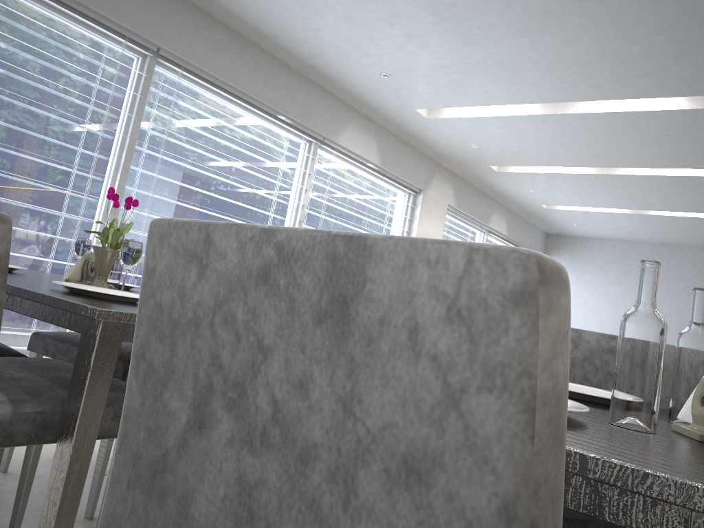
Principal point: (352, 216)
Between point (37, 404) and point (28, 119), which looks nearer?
point (37, 404)

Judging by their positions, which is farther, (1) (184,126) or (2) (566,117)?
(2) (566,117)

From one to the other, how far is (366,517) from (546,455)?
0.12 m

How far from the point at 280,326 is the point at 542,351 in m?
0.18

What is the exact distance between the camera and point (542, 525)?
0.30m

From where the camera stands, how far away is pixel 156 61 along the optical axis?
4.02m

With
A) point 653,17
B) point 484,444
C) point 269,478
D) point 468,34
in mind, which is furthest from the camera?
point 468,34

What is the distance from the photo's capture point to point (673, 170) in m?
5.84

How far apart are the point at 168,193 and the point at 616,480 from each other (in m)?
4.04

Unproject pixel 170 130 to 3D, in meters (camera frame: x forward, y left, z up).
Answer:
(4.19, 1.25, 0.59)

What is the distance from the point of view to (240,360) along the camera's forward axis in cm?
44

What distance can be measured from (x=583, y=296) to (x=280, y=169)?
21.2 ft

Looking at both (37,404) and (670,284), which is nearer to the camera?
(37,404)

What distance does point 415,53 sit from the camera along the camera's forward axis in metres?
4.20

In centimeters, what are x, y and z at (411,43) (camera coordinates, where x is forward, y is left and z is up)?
(407, -40, 116)

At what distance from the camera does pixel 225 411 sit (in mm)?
444

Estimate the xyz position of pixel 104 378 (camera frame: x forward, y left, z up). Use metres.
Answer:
(1.05, 0.43, -0.28)

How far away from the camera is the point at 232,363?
44 centimetres

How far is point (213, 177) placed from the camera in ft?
14.8

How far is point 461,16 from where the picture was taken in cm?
359

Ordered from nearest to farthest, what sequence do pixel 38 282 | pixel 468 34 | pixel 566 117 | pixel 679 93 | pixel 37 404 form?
pixel 37 404 → pixel 38 282 → pixel 468 34 → pixel 679 93 → pixel 566 117

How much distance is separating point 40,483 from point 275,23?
314cm

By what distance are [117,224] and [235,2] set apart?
266 cm
